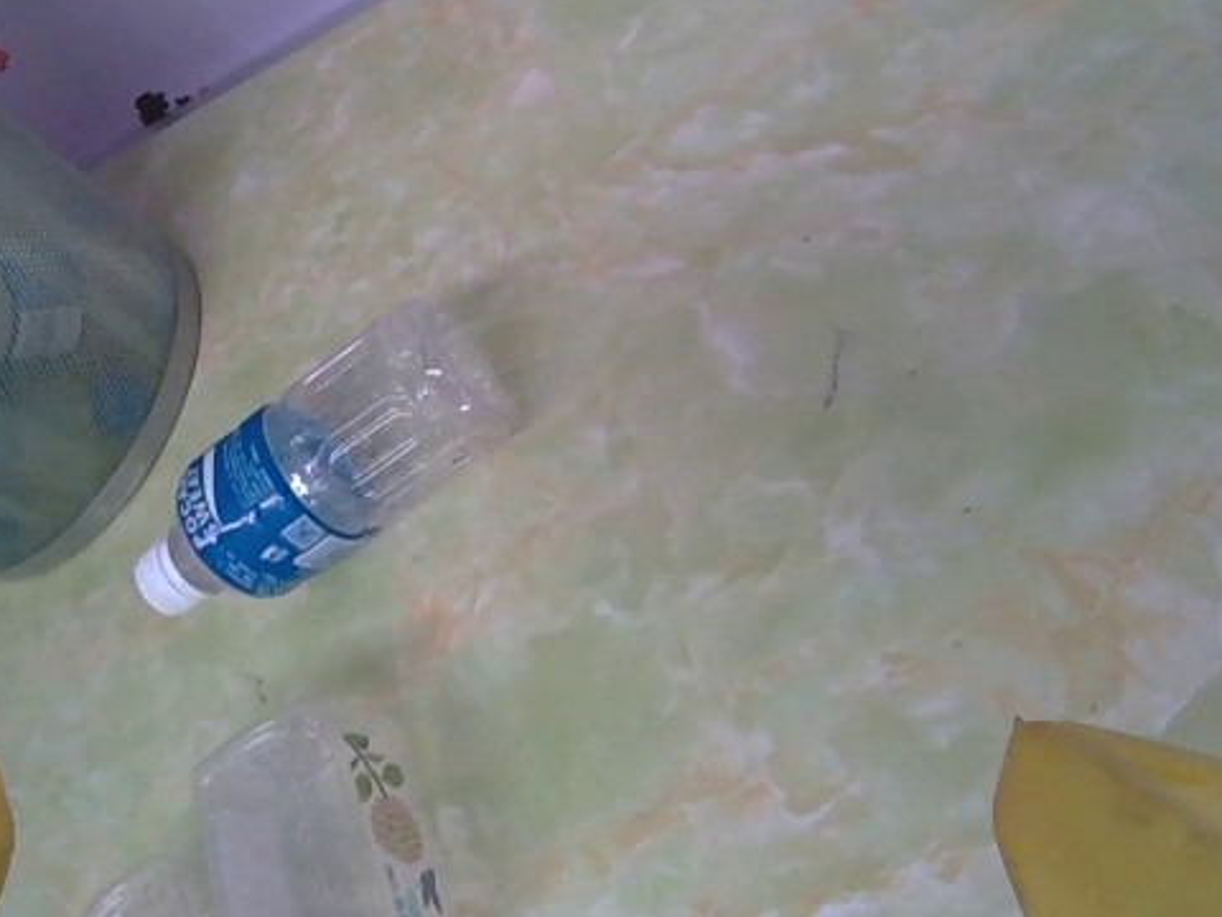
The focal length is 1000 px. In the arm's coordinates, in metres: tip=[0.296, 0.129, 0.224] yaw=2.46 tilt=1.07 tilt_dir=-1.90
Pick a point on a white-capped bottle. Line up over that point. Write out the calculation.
White-capped bottle: at (309, 457)
Where the gripper would land: (960, 894)
Offset right in the picture ≈ -0.169 m
Offset up in the picture ≈ 0.146 m
Picture right, in the arm's axes = (cos(yaw), sin(yaw)) = (cos(2.46), sin(2.46)) = (-0.777, 0.630)
Picture up, in the arm's axes = (-sin(yaw), cos(yaw)) = (-0.630, -0.777)
Move = offset right × picture right + offset up × picture up = -0.169 × (-0.777, 0.630) + 0.146 × (-0.630, -0.777) = (0.039, -0.220) m
Target = tip + move = (0.296, 0.129) + (0.039, -0.220) = (0.335, -0.091) m
Distance to move = √(0.039² + (-0.220)²) = 0.223 m
Lined up before moving (within 0.02 m)? 0.223 ≥ 0.02, so no
